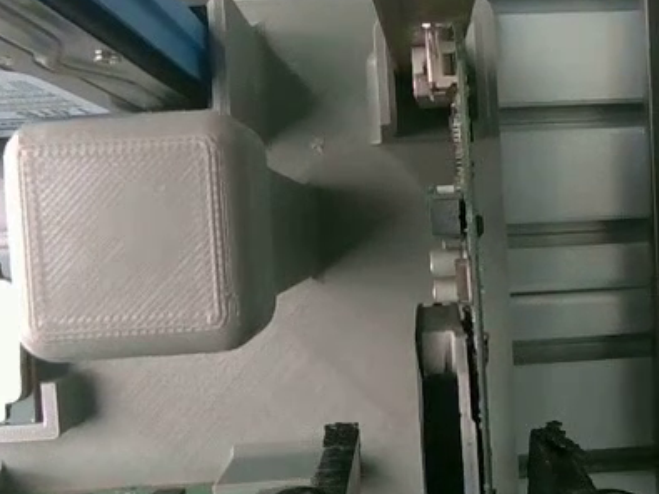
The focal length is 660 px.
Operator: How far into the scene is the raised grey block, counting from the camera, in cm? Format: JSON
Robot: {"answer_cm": 7.6}
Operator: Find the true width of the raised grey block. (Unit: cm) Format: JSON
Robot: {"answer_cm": 3.0}
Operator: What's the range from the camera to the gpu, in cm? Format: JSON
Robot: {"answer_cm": 14.5}
